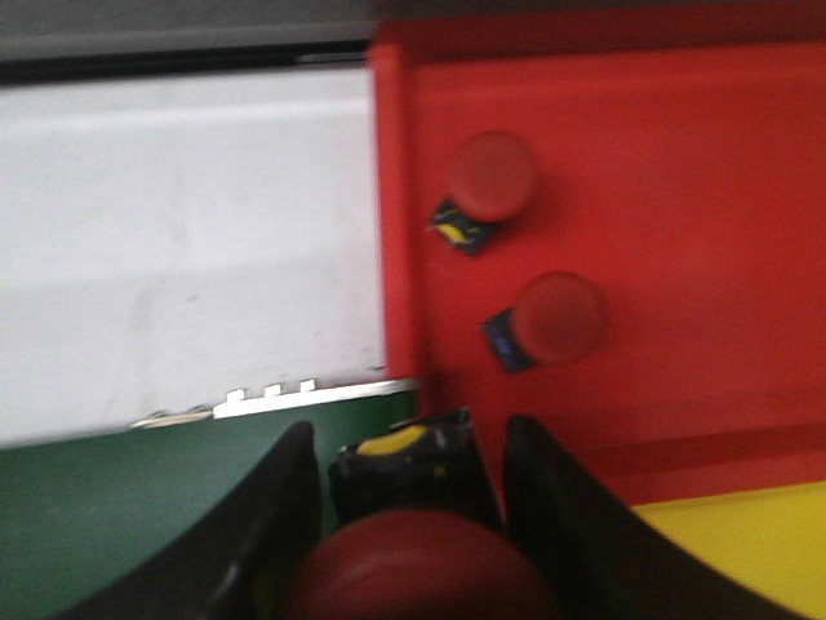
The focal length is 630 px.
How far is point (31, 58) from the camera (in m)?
0.332
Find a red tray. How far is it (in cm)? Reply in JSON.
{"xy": [673, 122], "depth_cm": 35.0}
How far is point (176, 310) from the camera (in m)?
0.323
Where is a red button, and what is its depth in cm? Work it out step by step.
Pixel: (494, 173)
Edge pixels: (449, 176), (538, 176)
Span in the image = 538 - 449 = 89 px
True span ≈ 3.7 cm
Depth = focal length * true span / span in the image = 630 * 3.7 / 89 = 26.2 cm
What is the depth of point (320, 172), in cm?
33.9
